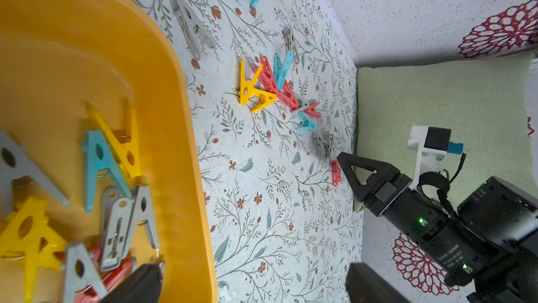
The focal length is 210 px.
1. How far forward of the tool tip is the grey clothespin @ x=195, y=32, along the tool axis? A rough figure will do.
About 20 centimetres
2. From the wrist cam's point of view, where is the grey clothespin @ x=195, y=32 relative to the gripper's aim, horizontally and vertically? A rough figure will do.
Left: 7 centimetres and up: 10 centimetres
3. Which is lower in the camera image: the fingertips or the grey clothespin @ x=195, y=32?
The fingertips
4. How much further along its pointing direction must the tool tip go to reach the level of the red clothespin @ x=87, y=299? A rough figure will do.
About 3 centimetres
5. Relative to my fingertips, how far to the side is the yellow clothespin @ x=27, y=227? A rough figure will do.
Left: 14 centimetres
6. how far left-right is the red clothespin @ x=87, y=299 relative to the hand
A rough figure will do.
Left: 12 centimetres
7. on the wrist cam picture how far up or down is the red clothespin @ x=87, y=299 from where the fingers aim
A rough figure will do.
Down: 7 centimetres
